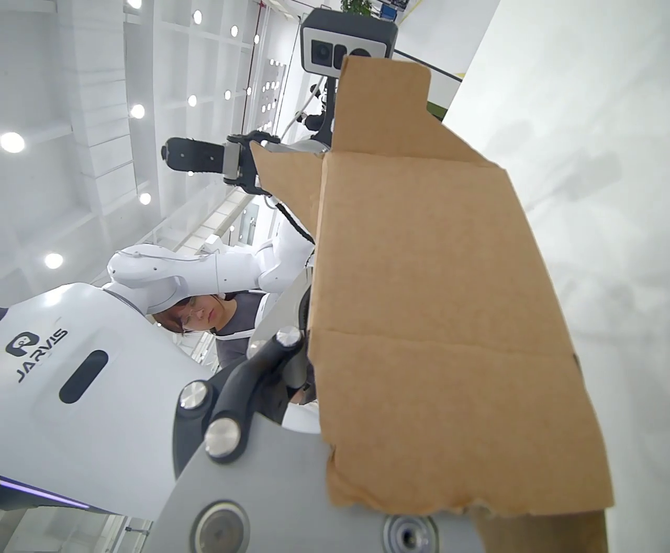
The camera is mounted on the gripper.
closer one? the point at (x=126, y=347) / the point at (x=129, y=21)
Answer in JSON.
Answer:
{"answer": "point at (x=126, y=347)"}
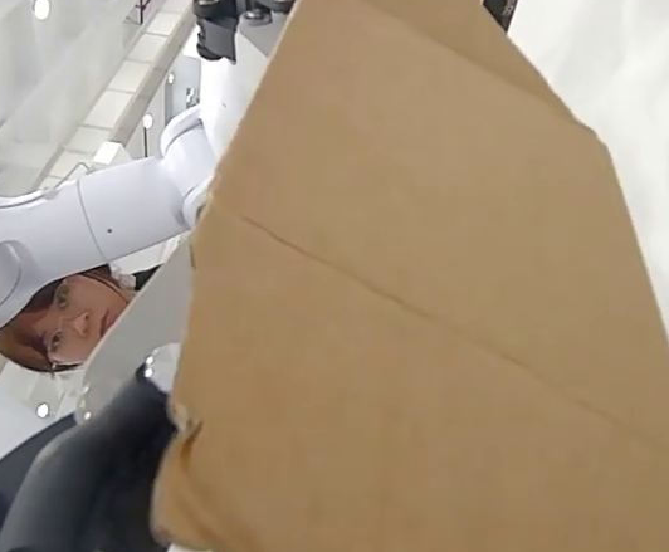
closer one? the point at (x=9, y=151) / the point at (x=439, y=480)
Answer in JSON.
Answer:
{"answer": "point at (x=439, y=480)"}
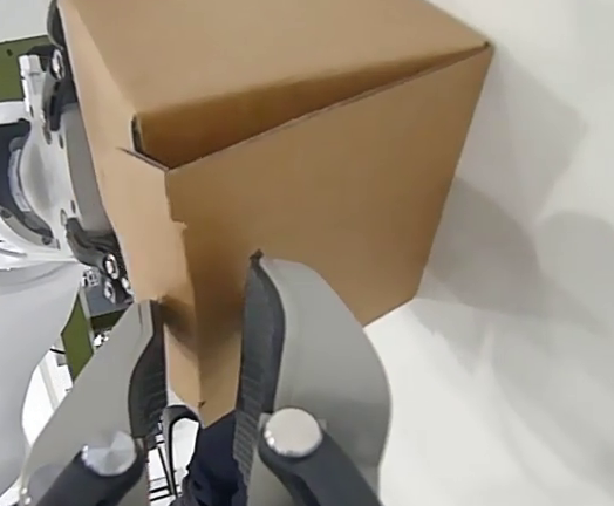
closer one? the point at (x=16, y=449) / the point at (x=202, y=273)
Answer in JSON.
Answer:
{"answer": "point at (x=202, y=273)"}
